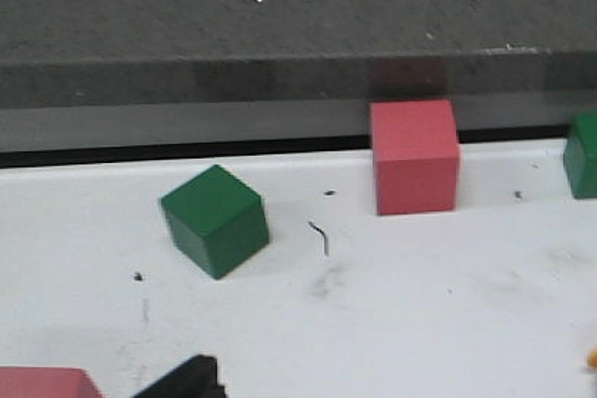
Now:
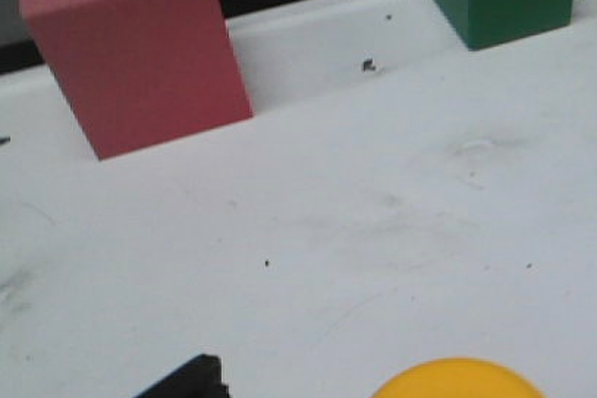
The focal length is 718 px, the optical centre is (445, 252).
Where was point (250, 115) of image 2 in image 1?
[451, 209]
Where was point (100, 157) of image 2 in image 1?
[378, 215]
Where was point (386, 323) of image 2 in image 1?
[499, 335]
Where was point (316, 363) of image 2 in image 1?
[465, 344]
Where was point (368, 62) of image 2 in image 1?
[518, 193]
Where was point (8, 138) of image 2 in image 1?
[334, 192]
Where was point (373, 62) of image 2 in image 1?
[521, 193]
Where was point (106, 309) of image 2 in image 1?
[377, 294]
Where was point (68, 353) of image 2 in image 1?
[361, 310]
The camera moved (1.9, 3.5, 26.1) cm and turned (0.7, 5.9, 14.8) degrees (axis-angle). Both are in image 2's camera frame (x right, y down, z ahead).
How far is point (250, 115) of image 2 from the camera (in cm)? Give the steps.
Match in image 1: (451, 209)
Lens distortion: small
Corrected for the turn = (451, 209) rotated by (-0.7, -5.9, -14.8) degrees = (368, 227)
Disparity in x = 368 - 250 = 118 px
Pixels from centre = 368 - 445 = -77 px
Depth = (focal length × move right - pixels from centre × move ahead) / disparity = (718 × 1.9 - (-77) × 26.1) / 118 = (1364.2 - (-2009.7)) / 118 = 3373.9 / 118 = 28.6 cm
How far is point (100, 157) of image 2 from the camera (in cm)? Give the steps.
Match in image 1: (378, 215)
Lens distortion: small
Corrected for the turn = (378, 215) rotated by (-0.7, -5.9, -14.8) degrees = (297, 251)
Disparity in x = 297 - 100 = 197 px
Pixels from centre = 297 - 445 = -148 px
Depth = (focal length × move right - pixels from centre × move ahead) / disparity = (718 × 1.9 - (-148) × 26.1) / 197 = (1364.2 - (-3862.8)) / 197 = 5227 / 197 = 26.5 cm
